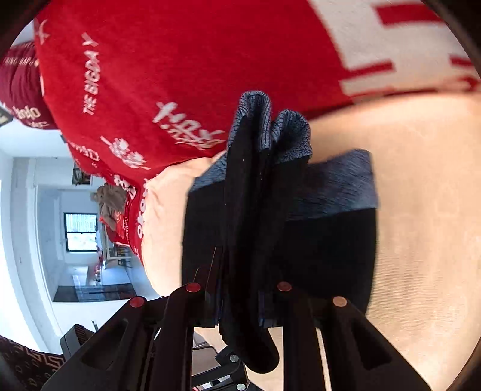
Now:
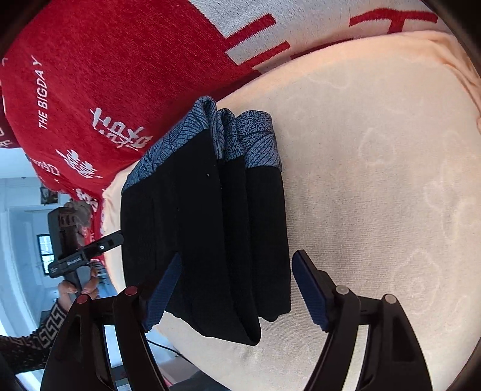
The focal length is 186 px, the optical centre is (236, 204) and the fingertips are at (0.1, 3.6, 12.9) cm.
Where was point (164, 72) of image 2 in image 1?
[270, 83]
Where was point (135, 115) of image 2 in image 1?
[217, 117]
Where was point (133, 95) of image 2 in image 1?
[223, 97]
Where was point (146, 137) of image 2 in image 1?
[220, 140]
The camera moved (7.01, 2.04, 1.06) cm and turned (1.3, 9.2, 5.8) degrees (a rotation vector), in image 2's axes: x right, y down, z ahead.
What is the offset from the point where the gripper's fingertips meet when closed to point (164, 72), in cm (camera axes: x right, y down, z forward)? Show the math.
Same point in image 1: (270, 83)
Lens distortion: too large to triangulate
Depth by eye: about 14.4 cm
Right of the camera: about -7.3 cm
Down from the camera: about -13.6 cm
From the fingertips = (right, down, depth) - fingertips = (-7.3, -13.6, 14.4) - (0.1, 3.6, 12.9) = (-7.4, -17.2, 1.5) cm
Would the fingertips close on that exact spot? no
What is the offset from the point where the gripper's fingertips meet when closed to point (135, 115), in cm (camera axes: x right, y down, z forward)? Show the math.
Same point in image 1: (217, 117)
Lens distortion: too large to triangulate
Depth by eye: about 21.7 cm
Right of the camera: about -14.6 cm
Down from the camera: about -12.8 cm
From the fingertips = (right, down, depth) - fingertips = (-14.6, -12.8, 21.7) - (0.1, 3.6, 12.9) = (-14.7, -16.4, 8.8) cm
Would the fingertips close on that exact spot? no
